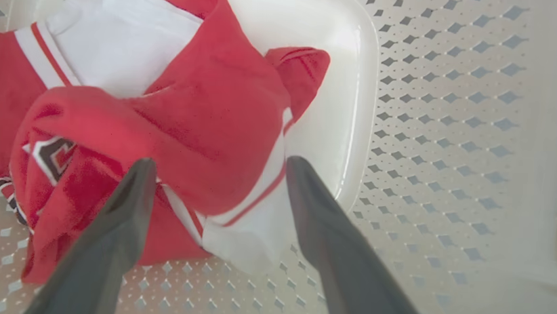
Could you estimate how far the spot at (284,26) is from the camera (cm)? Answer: 24.3 centimetres
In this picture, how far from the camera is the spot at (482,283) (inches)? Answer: 7.0 inches
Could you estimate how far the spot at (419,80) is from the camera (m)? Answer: 0.238 metres
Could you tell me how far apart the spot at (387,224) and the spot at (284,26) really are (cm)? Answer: 15.7 centimetres
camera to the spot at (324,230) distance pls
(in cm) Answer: 8.4 centimetres
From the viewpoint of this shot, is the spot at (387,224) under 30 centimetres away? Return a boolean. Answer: true
